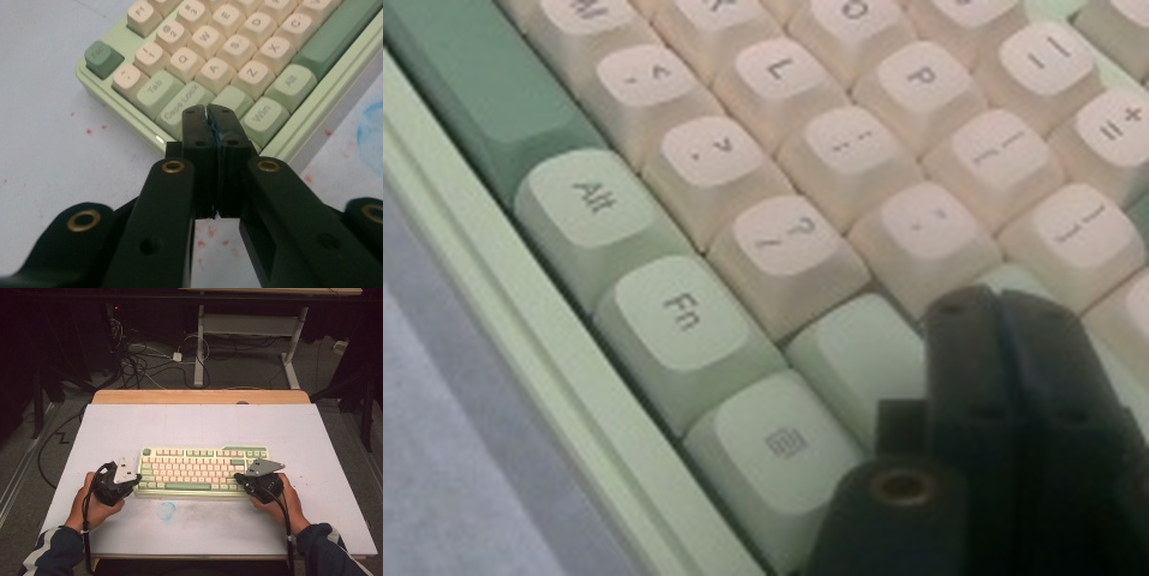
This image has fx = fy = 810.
i need the depth for the keyboard at (883, 129)
In centimeters, please.
13 cm
So how far is the surface at (403, 242) from the keyboard at (883, 129), in centimeters?
8 cm
Has the surface at (403, 242) got more than 7.2 cm of space between it and the camera?
yes
Guess how far the surface at (430, 73) is from the lens. In centimeters, please.
14 cm
Does the surface at (400, 344) lie farther from the camera than the surface at (958, 532)?
yes
Does the surface at (1091, 359) lie beyond 4.7 cm of the camera?
yes
What distance separates the surface at (655, 317) from the camera, in centimeters?
11 cm
quick q: the surface at (493, 499) under 20 cm from the cam?
yes
